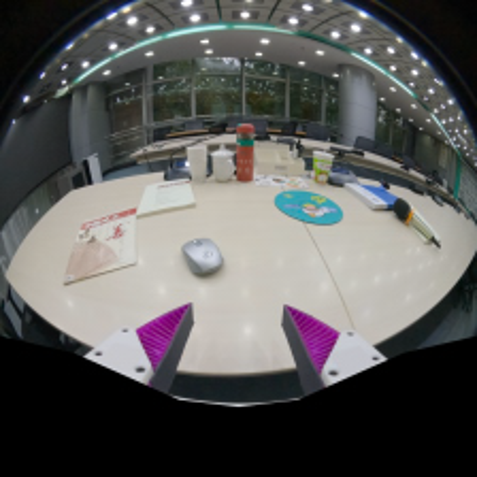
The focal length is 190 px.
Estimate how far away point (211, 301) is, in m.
0.276
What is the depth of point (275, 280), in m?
0.311
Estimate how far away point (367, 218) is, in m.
0.497
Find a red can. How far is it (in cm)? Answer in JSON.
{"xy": [245, 154], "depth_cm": 62.9}
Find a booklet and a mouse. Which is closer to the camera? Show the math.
Booklet: at (101, 245), depth ≈ 37.0 cm
Mouse: at (203, 256), depth ≈ 31.8 cm
Depths: 31.8 < 37.0
Closer to the camera: mouse
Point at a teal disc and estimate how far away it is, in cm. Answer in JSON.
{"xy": [309, 207], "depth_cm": 52.6}
